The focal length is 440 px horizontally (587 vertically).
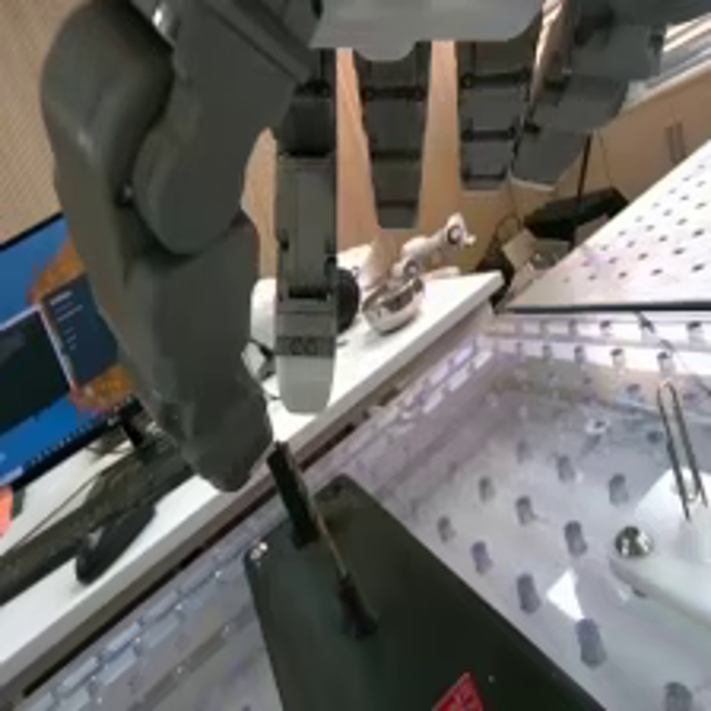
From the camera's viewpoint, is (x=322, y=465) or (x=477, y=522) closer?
(x=477, y=522)

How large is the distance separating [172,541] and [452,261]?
8.981 feet

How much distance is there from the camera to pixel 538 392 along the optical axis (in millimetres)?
245

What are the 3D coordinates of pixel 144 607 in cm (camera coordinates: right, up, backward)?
(-13.4, -11.9, -26.8)

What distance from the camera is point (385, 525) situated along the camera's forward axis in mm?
201

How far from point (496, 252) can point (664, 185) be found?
2.757 m

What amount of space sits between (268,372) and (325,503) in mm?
734

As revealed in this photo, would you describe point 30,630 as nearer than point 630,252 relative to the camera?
No

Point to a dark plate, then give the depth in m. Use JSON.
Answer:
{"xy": [388, 595], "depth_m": 0.165}

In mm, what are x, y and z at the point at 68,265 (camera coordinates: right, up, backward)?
(-560, 128, -828)

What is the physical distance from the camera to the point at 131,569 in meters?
0.518

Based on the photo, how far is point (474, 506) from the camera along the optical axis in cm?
19.6

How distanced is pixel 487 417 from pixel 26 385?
0.897m

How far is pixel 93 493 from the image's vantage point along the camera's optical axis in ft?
2.666

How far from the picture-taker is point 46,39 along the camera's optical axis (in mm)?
2127

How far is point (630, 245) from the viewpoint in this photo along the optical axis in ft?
1.151

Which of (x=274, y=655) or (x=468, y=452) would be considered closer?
(x=274, y=655)

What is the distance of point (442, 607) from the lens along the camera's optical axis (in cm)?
14.8
